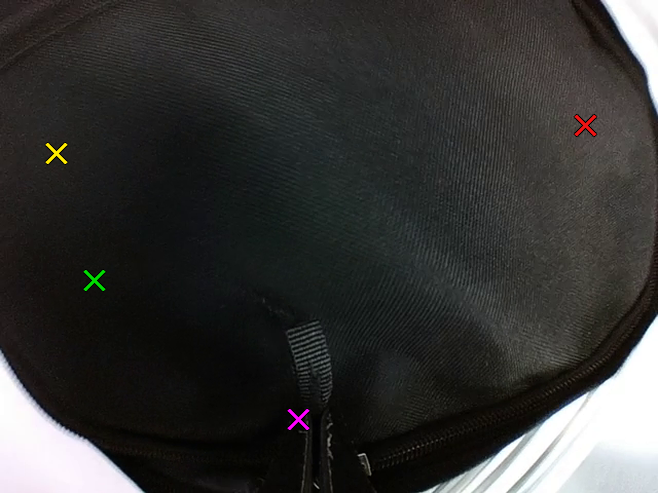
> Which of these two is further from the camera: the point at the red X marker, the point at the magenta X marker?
The point at the red X marker
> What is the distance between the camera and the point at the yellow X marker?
Approx. 8.9 centimetres
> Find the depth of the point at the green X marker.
Approx. 9.3 centimetres
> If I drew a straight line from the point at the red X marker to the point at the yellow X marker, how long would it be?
Approx. 19.3 centimetres
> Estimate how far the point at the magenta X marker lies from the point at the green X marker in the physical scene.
Approx. 7.3 centimetres
